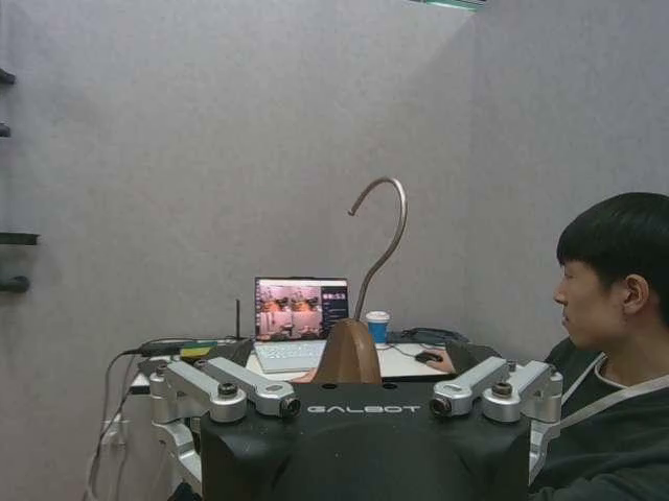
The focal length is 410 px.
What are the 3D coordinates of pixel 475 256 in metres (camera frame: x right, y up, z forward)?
(0.612, -0.012, 1.718)

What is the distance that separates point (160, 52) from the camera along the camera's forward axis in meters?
1.512

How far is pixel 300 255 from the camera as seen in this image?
164.1 cm

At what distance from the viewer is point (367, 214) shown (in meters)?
1.685

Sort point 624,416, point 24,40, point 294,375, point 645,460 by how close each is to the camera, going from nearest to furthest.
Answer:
point 645,460
point 624,416
point 294,375
point 24,40

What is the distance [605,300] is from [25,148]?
1751 mm

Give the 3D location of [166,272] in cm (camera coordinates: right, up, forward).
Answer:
(-61.2, -7.3, 153.6)

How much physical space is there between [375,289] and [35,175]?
133.3 cm

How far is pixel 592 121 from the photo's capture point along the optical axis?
3.827 feet

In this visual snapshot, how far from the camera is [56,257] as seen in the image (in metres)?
1.456

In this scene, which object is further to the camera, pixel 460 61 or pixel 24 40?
pixel 460 61

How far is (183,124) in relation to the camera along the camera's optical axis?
153.6 centimetres

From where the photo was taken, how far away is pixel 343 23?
1.655m

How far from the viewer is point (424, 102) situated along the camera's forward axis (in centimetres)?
173.6

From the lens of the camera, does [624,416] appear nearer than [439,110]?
Yes

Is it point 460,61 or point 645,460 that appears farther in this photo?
point 460,61

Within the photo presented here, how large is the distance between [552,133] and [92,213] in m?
1.611

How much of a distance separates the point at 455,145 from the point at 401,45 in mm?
477

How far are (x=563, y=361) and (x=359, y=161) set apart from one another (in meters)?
1.121

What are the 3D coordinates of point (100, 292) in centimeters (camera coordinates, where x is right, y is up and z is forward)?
(-83.7, -14.4, 149.0)

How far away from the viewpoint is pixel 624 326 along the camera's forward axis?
594mm

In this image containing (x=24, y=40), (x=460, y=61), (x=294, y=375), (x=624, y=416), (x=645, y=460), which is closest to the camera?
(x=645, y=460)

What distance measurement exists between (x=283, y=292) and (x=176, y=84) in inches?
34.80
